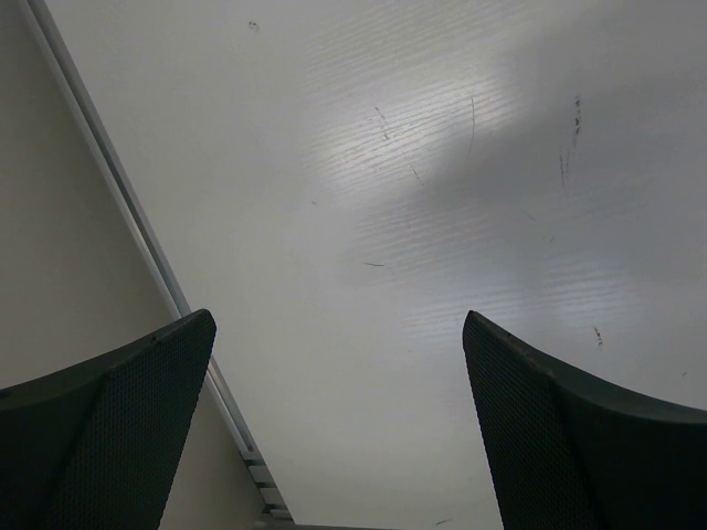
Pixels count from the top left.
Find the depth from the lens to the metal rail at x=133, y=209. ~36.2 cm
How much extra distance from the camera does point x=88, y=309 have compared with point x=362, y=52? ~10.8 cm
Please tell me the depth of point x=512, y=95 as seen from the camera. ~23.2 cm
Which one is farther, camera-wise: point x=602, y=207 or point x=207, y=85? point x=207, y=85
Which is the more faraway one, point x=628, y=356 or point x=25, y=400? point x=628, y=356
